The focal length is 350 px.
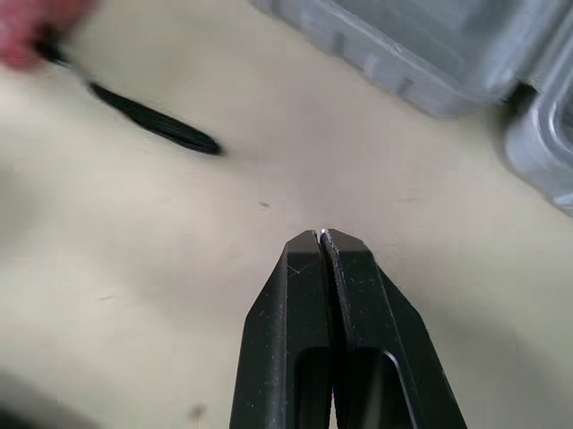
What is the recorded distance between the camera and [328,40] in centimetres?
12.0

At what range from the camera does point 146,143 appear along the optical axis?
0.11m

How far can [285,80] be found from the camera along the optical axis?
0.386ft

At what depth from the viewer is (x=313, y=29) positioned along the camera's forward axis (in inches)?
4.73

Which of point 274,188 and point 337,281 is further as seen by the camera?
point 274,188

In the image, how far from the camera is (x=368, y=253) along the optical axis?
0.08 meters

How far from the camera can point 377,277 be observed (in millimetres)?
70

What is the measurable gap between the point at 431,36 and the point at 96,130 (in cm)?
11.7

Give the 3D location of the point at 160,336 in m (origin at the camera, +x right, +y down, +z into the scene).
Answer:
(-0.036, 0.035, 0.101)

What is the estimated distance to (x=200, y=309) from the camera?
10.2cm

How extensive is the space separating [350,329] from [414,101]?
0.09m

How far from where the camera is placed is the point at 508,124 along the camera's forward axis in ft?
0.40

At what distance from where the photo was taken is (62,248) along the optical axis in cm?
10.3

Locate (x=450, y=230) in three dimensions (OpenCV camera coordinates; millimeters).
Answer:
(53, 5, 113)

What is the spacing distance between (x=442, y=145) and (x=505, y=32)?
0.138ft

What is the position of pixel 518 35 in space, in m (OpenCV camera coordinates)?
(0.074, -0.057, 0.112)

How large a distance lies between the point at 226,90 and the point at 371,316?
0.287ft

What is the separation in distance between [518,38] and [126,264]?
140 millimetres

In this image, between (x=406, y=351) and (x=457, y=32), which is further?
(x=457, y=32)

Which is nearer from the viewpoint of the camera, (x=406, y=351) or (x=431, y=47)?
(x=406, y=351)

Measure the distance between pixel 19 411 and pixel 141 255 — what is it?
0.05 metres
